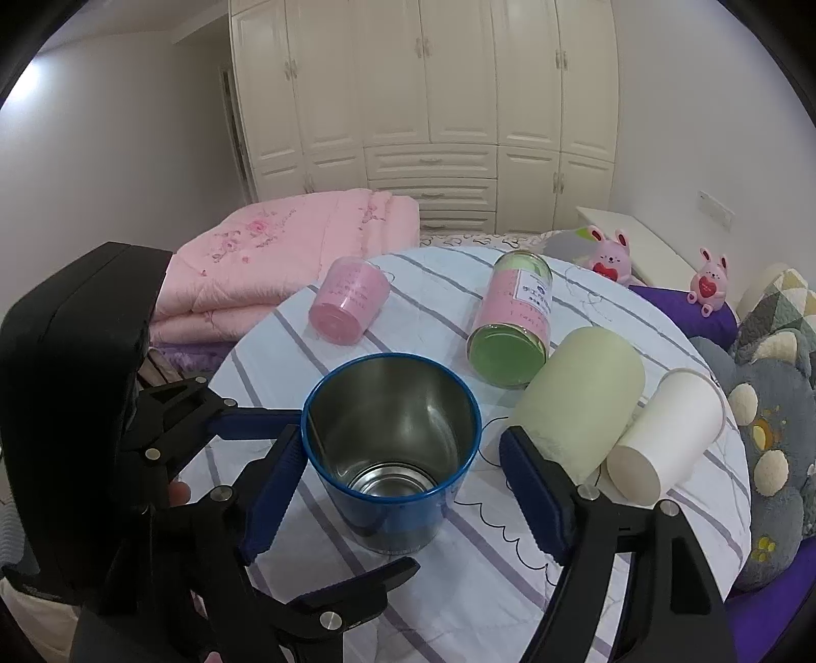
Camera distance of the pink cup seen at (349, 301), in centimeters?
Somewhere near 28 cm.
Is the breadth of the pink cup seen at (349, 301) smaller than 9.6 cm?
Yes
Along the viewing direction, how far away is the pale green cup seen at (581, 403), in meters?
0.16 m.
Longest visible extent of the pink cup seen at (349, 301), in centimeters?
I'd say 9 cm.
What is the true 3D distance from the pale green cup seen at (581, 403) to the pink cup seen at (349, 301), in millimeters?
Just about 205 mm.
